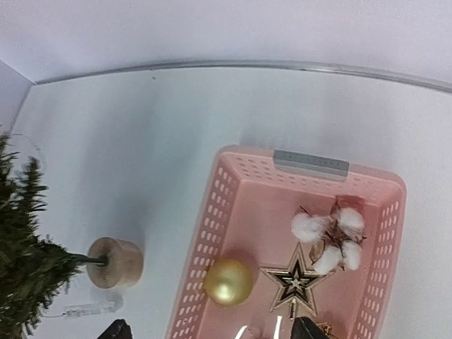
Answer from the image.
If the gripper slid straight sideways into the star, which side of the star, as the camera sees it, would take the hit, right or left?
Left.
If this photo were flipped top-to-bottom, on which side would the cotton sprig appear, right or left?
Right.
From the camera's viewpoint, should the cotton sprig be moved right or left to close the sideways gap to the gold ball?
Left.
